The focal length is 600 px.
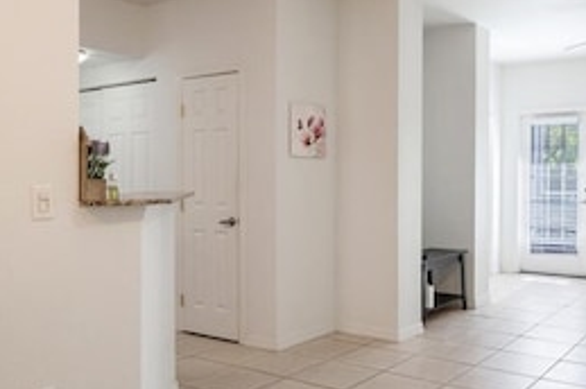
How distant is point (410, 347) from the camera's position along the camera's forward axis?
436 cm

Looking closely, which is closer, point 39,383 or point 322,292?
point 39,383

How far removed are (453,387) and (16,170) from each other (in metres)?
2.60

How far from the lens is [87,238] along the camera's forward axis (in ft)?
7.74

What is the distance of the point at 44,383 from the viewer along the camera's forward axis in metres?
2.27

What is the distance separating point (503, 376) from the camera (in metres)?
3.64

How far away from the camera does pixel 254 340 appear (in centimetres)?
452

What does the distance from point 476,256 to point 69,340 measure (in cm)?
411

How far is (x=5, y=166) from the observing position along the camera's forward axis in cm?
215

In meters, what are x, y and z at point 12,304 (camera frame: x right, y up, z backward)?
(-0.91, -0.36, -2.18)

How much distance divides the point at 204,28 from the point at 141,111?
1058mm

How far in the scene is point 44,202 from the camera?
2.24m

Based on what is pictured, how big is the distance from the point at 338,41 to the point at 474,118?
154 cm

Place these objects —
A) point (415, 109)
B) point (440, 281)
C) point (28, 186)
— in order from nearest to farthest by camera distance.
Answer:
point (28, 186) < point (415, 109) < point (440, 281)

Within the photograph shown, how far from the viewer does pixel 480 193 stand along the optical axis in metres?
5.56

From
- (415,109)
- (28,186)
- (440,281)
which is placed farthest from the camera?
(440,281)

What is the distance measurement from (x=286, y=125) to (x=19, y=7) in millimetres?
2398

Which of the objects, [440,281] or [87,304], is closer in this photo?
[87,304]

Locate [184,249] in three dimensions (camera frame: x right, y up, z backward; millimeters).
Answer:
(-818, -434, -4973)

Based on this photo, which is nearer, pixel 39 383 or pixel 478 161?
pixel 39 383

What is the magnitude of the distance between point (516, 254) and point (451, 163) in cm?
251

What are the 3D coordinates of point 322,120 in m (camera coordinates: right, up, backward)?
(0.26, 0.58, -4.69)

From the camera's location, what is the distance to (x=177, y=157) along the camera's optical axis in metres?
5.05
